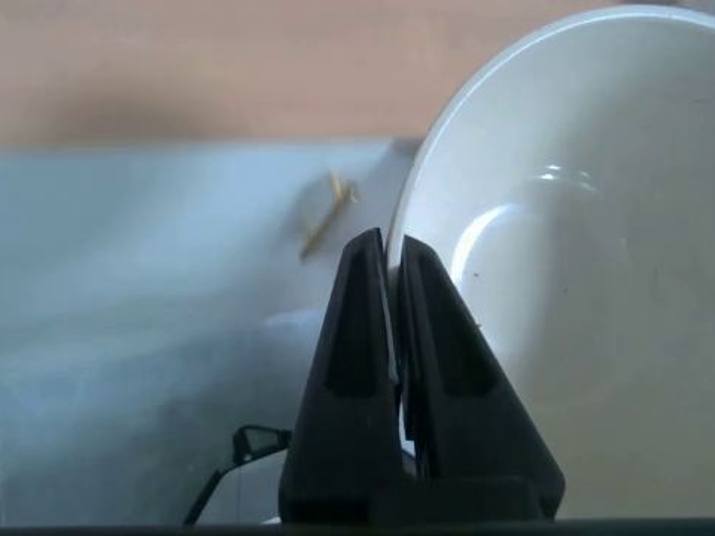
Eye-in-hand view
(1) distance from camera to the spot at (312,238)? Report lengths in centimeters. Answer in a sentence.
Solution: Looking through the camera, the spot at (312,238) is about 52.2 centimeters away.
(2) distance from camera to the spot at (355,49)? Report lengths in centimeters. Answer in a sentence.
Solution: Looking through the camera, the spot at (355,49) is about 36.3 centimeters away.
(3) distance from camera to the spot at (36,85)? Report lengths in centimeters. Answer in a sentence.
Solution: Looking through the camera, the spot at (36,85) is about 25.8 centimeters away.
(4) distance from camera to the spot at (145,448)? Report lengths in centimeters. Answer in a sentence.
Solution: Looking through the camera, the spot at (145,448) is about 87.7 centimeters away.
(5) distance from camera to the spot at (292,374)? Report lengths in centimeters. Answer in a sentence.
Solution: Looking through the camera, the spot at (292,374) is about 104.3 centimeters away.
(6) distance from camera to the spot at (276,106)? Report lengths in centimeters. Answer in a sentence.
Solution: Looking through the camera, the spot at (276,106) is about 32.1 centimeters away.
